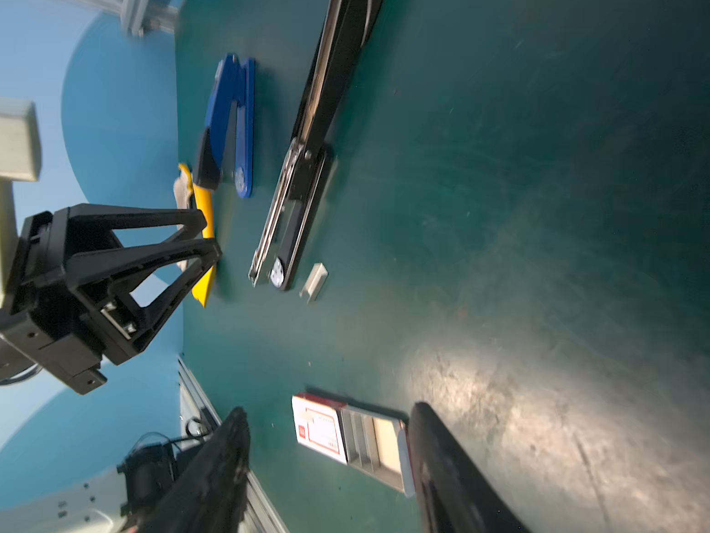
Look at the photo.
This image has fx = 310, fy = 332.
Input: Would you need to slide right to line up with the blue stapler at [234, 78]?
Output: No
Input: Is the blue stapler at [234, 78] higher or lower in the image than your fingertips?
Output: In the image, the blue stapler at [234, 78] appears higher than the fingertips.
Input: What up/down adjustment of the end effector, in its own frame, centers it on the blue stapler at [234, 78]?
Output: You'd move 8.9 cm up.
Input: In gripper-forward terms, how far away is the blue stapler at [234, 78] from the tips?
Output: 33.8 cm or so.
